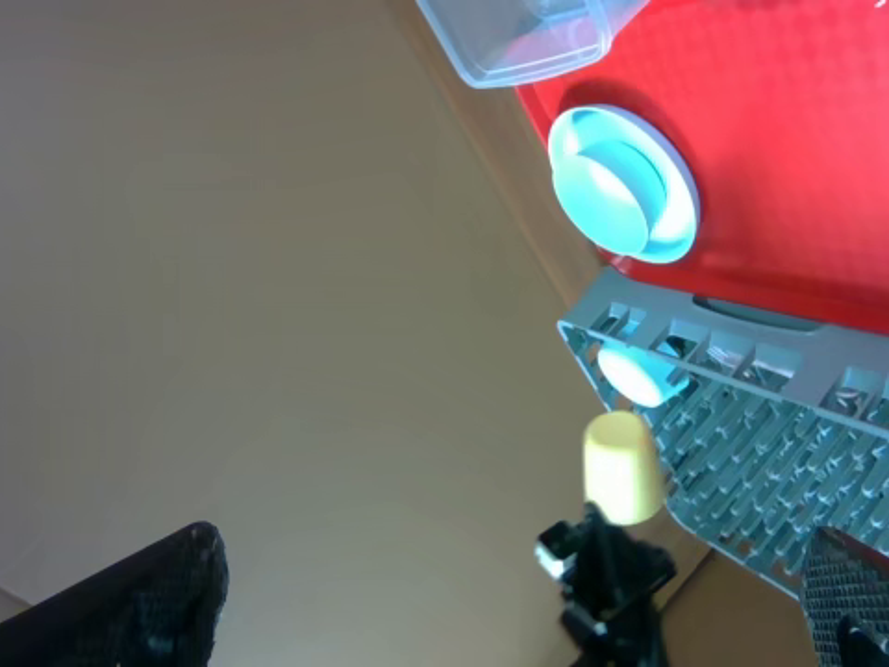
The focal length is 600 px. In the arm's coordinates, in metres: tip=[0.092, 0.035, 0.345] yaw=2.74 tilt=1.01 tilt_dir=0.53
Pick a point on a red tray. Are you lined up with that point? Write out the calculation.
Red tray: pixel (812, 95)
Spot straight below the gripper: above the picture
Gap right in the picture ≈ -0.060 m
Gap up in the picture ≈ -0.209 m
Picture right, in the arm's axes = (cos(yaw), sin(yaw)) = (cos(2.74), sin(2.74)) = (-0.920, 0.391)
Picture up, in the arm's axes = (-sin(yaw), cos(yaw)) = (-0.391, -0.920)
Move = gap right × picture right + gap up × picture up = -0.060 × (-0.920, 0.391) + (-0.209) × (-0.391, -0.920) = (0.137, 0.169) m
Target = tip + move = (0.092, 0.035) + (0.137, 0.169) = (0.229, 0.204) m
Distance to move = √(0.137² + 0.169²) = 0.218 m
Lined up (within 0.02 m)? 0.218 ≥ 0.02, so no
